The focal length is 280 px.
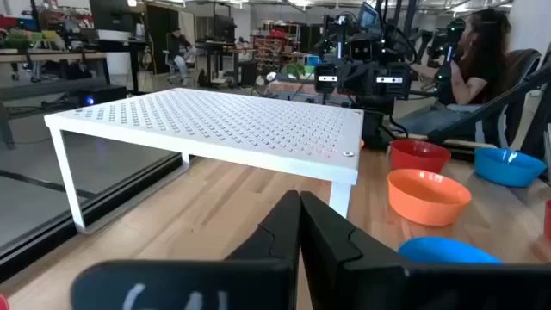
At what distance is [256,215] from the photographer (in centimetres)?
43.3

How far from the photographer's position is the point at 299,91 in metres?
1.933

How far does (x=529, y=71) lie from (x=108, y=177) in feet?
7.606

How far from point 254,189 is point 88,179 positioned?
1943 mm

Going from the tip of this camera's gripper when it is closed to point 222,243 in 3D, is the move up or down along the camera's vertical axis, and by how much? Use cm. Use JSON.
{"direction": "down", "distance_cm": 9.5}

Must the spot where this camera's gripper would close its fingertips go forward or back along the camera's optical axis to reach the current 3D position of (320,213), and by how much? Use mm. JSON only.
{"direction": "back", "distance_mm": 26}

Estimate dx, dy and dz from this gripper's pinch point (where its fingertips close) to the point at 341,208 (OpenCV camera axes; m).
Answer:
(0.044, 0.025, 0.128)

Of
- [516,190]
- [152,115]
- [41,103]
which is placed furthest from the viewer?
[41,103]

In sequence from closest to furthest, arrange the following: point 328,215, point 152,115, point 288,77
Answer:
point 328,215
point 152,115
point 288,77

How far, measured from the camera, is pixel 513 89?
2.111 ft

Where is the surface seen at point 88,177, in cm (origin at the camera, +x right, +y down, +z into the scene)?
(-135.4, 14.6, 197.4)

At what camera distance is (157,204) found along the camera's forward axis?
0.439 metres

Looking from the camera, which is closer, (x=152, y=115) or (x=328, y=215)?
(x=328, y=215)

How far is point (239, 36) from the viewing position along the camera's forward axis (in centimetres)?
386.8

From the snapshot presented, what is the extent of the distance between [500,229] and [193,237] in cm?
47.6

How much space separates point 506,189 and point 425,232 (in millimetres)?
312

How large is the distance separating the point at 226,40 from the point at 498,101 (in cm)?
377.9

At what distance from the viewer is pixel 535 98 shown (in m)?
0.660

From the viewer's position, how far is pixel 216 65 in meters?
3.940

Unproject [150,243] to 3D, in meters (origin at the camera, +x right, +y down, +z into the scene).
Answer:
(-0.164, 0.110, 0.357)

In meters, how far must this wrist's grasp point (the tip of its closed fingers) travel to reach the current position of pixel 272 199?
0.374

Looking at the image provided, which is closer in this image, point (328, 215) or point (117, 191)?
point (328, 215)

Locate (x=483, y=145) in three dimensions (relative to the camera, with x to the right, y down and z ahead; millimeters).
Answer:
(565, -34, 758)

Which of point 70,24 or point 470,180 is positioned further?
point 70,24

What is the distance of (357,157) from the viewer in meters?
0.249

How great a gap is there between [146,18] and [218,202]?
3.983 meters

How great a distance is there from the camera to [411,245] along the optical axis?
322 millimetres
